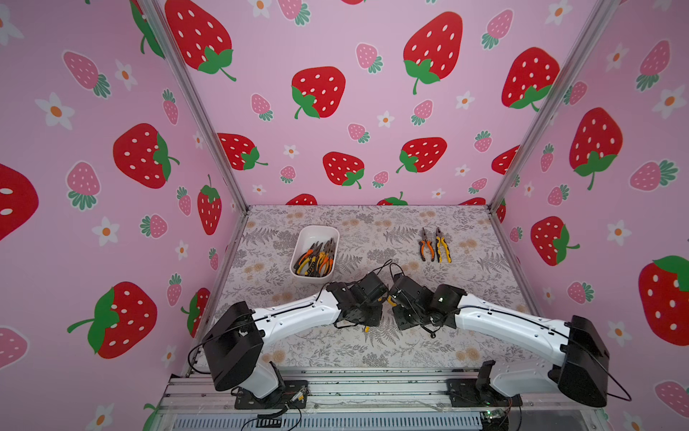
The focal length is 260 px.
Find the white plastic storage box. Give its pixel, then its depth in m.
(307, 236), 1.079 m
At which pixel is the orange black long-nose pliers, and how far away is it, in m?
(425, 241), 1.094 m
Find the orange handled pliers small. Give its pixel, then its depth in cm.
(328, 257), 101.8 cm
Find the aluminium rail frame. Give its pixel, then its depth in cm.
(395, 400), 74.6 cm
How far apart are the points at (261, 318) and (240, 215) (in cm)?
92.0
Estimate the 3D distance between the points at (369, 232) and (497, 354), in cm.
62.6
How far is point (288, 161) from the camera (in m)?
1.082
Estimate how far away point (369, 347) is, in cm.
84.2
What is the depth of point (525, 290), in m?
1.013
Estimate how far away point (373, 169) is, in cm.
112.6
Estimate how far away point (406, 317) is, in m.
0.693
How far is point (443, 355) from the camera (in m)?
0.823
